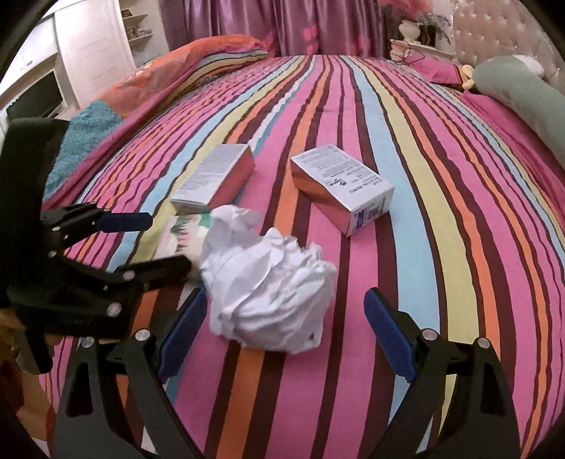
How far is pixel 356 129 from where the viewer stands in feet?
0.87

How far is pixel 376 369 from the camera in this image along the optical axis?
0.10 metres

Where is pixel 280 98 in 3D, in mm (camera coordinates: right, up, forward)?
(-12, 270, 381)

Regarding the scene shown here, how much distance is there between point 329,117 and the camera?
0.30 m

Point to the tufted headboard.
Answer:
[494,31]

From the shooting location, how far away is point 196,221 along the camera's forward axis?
0.16m

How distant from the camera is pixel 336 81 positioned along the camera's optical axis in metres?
0.46

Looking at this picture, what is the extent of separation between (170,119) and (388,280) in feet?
1.83

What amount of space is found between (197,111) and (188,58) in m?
0.35

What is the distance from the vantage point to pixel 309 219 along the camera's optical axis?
0.18 m

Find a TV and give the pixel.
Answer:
(35,95)

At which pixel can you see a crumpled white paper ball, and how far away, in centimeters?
[268,293], 8.7 centimeters

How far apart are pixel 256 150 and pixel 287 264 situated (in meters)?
0.20

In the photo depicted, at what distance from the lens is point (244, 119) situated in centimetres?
32.8

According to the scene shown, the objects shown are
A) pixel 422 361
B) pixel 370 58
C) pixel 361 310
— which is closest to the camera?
pixel 422 361

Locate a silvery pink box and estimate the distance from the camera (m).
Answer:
[342,186], 0.154 m

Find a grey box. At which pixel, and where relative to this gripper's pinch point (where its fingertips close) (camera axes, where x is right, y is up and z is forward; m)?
[215, 176], offset (-0.064, 0.085, 0.052)

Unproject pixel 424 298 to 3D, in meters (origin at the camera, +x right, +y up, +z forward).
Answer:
(0.096, -0.046, 0.123)

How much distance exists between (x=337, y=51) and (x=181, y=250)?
237.8 centimetres

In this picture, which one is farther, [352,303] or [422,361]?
[352,303]

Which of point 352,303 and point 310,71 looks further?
point 310,71

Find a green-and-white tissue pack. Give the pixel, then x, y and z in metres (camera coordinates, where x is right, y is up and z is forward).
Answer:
[184,236], at (-0.079, -0.004, 0.153)

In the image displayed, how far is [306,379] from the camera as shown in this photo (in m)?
0.10
